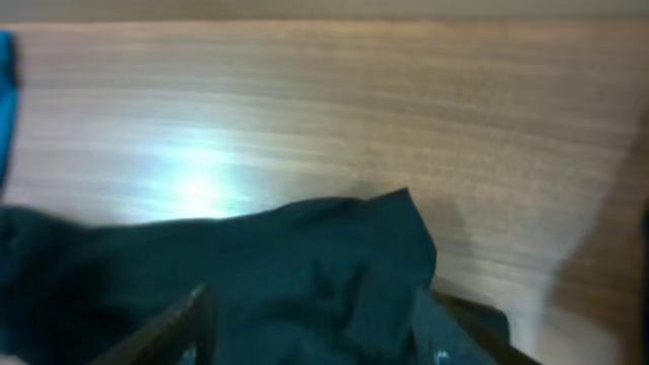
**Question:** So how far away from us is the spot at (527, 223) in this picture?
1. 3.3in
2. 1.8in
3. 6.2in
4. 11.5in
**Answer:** 4

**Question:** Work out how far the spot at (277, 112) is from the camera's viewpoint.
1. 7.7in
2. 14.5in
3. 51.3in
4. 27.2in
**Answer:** 2

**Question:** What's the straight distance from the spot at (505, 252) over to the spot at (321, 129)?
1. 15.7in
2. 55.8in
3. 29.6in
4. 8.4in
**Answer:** 4

